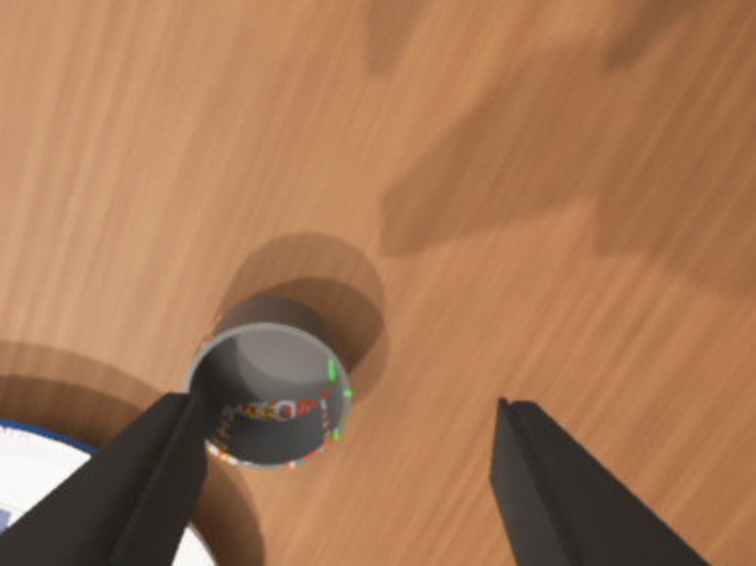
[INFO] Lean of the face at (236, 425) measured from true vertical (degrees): 6
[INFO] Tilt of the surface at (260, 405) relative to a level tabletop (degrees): 0
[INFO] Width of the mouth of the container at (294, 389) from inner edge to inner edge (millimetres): 39
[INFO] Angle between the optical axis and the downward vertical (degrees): 20
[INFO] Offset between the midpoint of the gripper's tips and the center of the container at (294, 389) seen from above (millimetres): 30
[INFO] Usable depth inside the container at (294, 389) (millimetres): 20
